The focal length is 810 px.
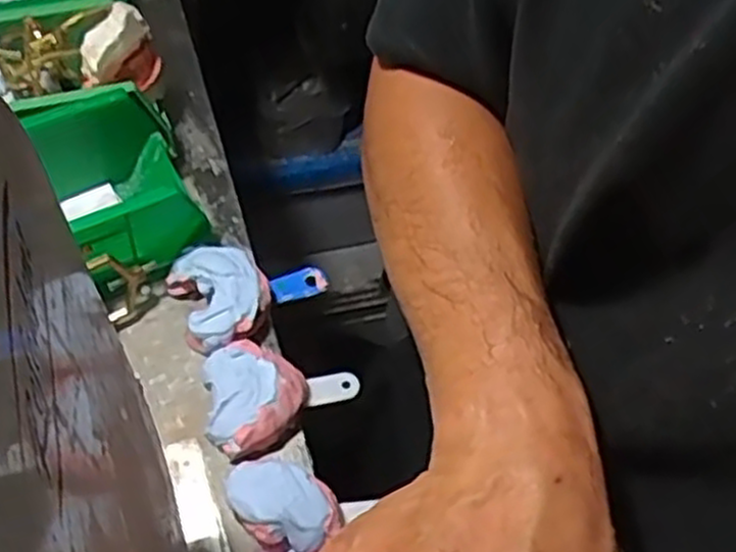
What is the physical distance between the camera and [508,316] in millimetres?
319

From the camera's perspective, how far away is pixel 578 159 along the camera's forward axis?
1.002 ft

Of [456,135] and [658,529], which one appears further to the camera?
[456,135]

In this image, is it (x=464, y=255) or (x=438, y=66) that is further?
(x=438, y=66)

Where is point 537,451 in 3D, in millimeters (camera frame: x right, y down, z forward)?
(58, 61, 281)

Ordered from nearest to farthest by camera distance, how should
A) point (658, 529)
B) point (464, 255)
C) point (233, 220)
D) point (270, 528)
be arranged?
point (658, 529) → point (464, 255) → point (270, 528) → point (233, 220)

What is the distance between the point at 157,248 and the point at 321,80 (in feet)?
2.772

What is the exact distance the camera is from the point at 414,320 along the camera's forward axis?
13.53 inches

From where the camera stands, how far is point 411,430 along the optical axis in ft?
2.511

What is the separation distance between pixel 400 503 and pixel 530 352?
75 mm

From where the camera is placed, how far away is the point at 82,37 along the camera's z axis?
0.551 m

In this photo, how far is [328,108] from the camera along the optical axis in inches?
52.07

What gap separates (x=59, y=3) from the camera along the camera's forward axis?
0.579 meters

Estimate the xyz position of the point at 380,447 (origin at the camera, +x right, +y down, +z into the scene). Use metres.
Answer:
(0.011, 0.163, 0.756)

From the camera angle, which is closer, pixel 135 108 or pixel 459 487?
pixel 459 487

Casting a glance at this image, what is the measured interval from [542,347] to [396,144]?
0.128 m

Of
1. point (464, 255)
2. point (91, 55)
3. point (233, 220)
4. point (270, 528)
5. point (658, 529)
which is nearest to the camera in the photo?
point (658, 529)

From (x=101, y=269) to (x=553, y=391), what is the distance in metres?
0.318

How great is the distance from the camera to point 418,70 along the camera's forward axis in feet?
1.315

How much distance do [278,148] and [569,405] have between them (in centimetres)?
110.3

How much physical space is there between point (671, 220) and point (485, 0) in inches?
5.35

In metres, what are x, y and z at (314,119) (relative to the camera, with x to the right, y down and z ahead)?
(-0.088, -0.244, 1.314)

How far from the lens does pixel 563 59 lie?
297 mm
